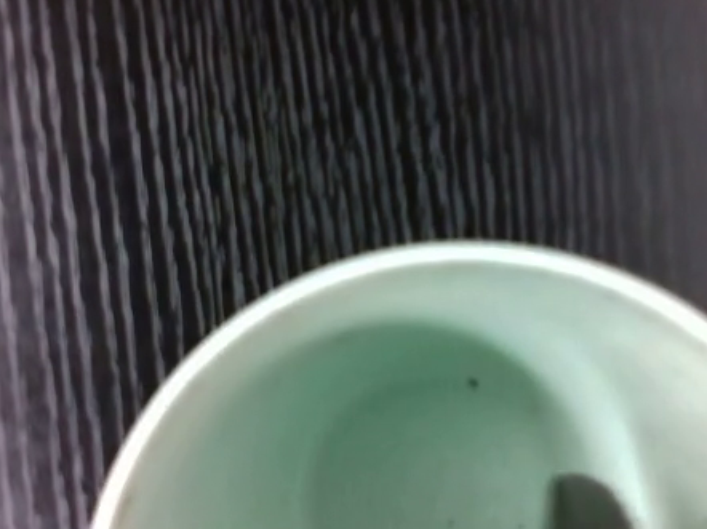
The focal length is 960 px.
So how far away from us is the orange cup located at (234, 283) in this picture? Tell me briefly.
The camera can't see the orange cup from here.
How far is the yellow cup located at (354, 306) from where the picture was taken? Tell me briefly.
No yellow cup in view, so I can't say.
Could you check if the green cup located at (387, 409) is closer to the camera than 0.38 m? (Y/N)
Y
